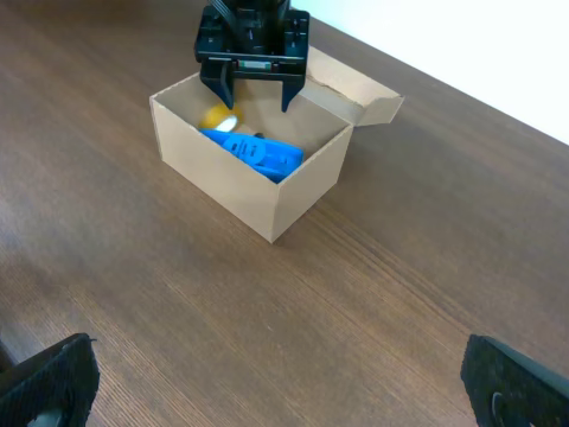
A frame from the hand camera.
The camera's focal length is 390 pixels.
Operator: Point (x=91, y=293) closer than 80 centimeters to the lens? Reply YES or NO.
Robot: YES
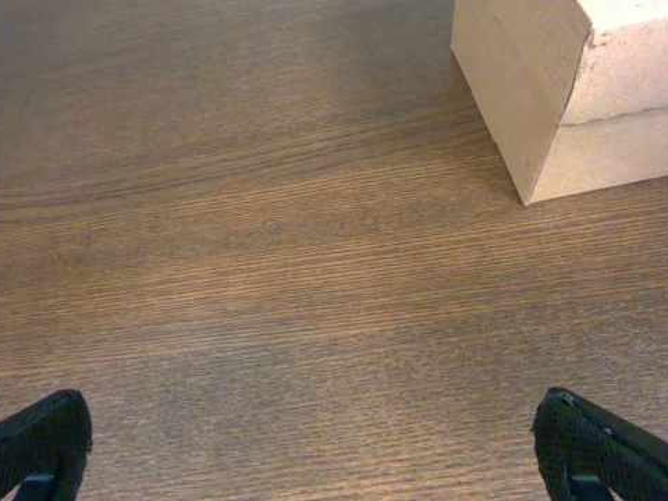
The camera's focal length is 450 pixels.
Operator: Point (x=533, y=343) closer than 41 centimeters to the lens? Reply YES or NO.
Robot: YES
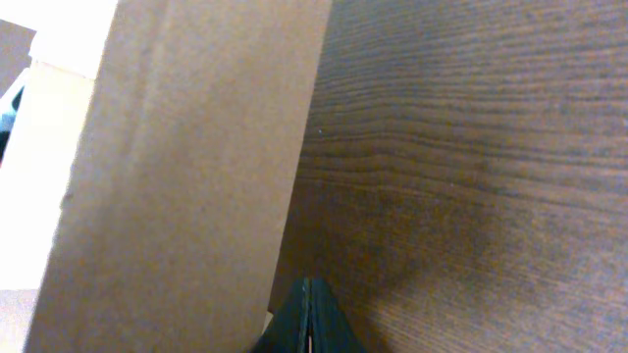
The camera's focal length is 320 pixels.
Operator: Point (x=546, y=179) closer than 20 centimeters to the lens? Reply YES or NO.
Robot: YES
